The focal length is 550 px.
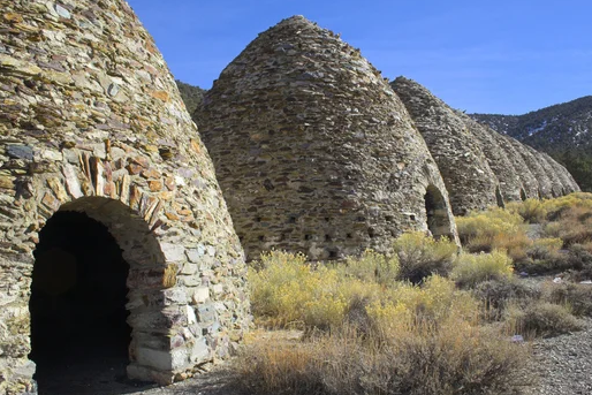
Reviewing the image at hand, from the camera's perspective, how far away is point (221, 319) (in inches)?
211

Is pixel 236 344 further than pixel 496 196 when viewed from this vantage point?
No

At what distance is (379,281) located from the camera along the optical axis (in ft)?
26.9

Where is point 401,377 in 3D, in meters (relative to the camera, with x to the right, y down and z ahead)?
(0.76, 1.29, 3.90)

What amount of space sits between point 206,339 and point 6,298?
1.86 meters

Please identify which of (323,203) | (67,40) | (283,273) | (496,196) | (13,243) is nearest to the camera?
(13,243)

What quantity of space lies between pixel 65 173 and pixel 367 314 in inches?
128

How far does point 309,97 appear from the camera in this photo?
9.49 meters

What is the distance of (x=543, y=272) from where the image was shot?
1039cm

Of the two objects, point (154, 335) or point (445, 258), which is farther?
point (445, 258)

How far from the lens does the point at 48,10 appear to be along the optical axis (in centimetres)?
452

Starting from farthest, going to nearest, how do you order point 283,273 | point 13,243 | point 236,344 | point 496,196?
point 496,196, point 283,273, point 236,344, point 13,243

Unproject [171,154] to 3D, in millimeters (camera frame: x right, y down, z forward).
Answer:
(-1185, -404, 5232)

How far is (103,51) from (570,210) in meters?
17.8

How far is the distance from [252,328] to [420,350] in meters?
2.40

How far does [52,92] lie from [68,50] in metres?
0.48

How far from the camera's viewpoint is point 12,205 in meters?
3.86

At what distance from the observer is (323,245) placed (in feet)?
29.3

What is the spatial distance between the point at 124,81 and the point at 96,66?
309 mm

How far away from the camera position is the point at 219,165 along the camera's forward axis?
9.53 meters

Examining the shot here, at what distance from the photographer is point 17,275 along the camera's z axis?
383 cm

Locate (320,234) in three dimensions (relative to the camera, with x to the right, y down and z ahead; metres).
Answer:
(0.41, 0.60, 8.92)

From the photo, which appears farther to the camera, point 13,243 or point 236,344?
point 236,344
